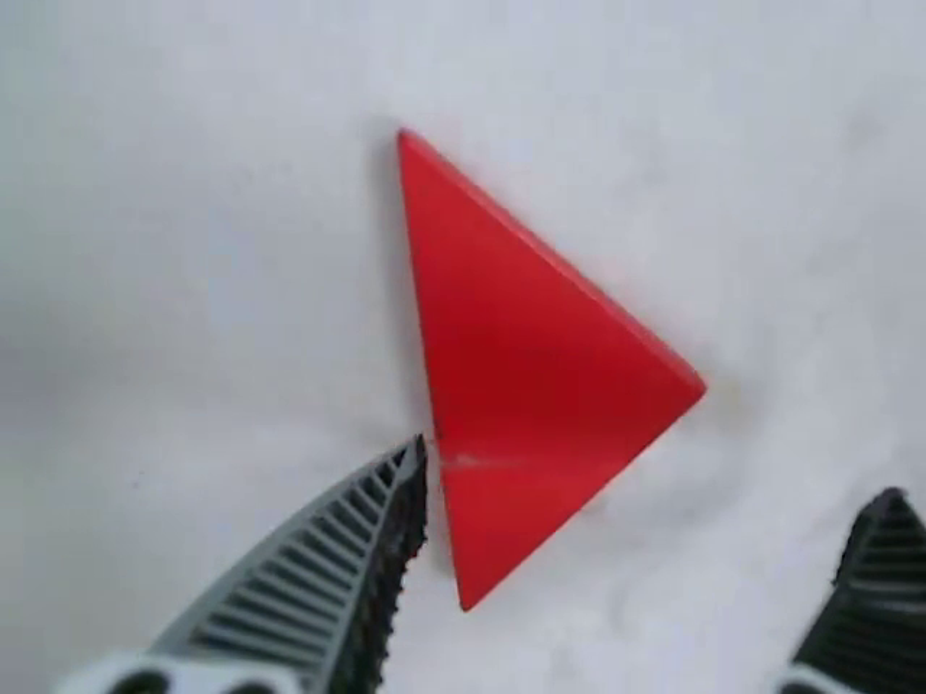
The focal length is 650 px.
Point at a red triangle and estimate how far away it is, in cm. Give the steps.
Position in the image: (551, 383)
Endpoints: (427, 371), (657, 338)
Size in pixels = sqrt((657 - 427)**2 + (371 - 338)**2) = 232 px
Physical size ~ 4.3 cm
Distance from the camera = focal length * physical size / size in pixels = 650 * 4.3 / 232 = 12.0 cm
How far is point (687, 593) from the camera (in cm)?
15.3
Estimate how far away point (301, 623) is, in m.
0.08
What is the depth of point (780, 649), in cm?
16.2
